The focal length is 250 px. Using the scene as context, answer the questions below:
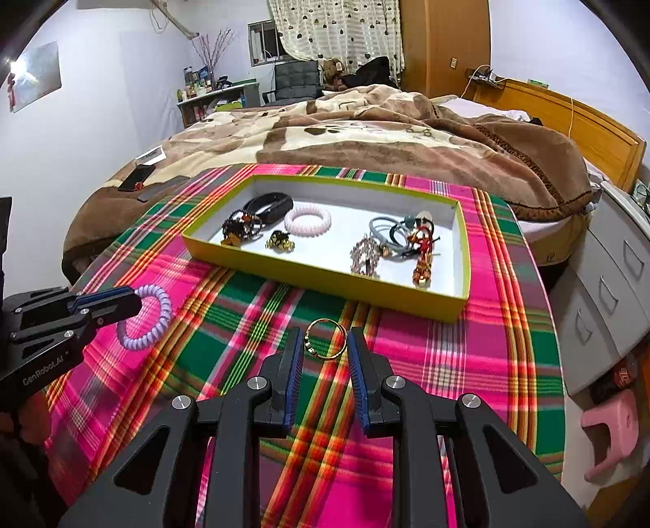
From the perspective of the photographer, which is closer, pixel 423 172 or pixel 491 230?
pixel 491 230

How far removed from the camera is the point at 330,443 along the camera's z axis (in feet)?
0.42

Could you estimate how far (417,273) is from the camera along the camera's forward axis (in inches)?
8.44

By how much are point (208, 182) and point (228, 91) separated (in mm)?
2240

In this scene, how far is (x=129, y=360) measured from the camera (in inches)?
6.58

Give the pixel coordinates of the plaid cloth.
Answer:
(447, 358)

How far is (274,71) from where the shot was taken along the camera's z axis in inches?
74.21

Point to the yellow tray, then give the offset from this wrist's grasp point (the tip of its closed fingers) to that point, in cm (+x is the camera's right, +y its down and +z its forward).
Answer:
[325, 280], offset (0.1, -3.0, 7.0)

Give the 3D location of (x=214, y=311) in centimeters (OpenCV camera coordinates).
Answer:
(-9.7, 3.5, 20.6)

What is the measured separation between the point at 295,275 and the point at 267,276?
34 mm

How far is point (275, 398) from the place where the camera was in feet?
0.24

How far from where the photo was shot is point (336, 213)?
29.8 cm

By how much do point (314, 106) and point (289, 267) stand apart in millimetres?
1208

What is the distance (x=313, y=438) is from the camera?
5.15 inches

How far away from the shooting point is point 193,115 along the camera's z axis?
6.325ft

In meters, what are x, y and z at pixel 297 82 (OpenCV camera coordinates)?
(-0.246, -1.867, 1.927)

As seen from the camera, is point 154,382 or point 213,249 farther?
point 213,249

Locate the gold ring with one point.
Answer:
(325, 339)

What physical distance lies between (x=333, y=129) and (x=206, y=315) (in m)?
0.77

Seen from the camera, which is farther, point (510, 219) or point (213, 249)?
point (510, 219)
